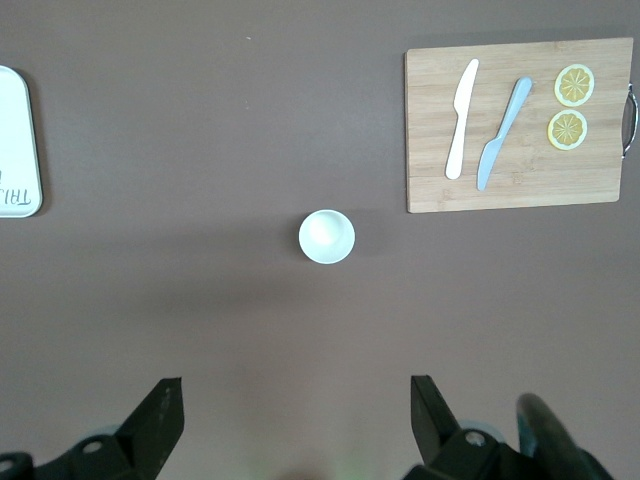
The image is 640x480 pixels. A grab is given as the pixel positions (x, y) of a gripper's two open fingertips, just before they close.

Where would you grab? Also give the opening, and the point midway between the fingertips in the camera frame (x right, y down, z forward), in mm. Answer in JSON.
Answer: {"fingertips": [[301, 249], [355, 228]], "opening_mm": 90, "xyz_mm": [9, -4, 599]}

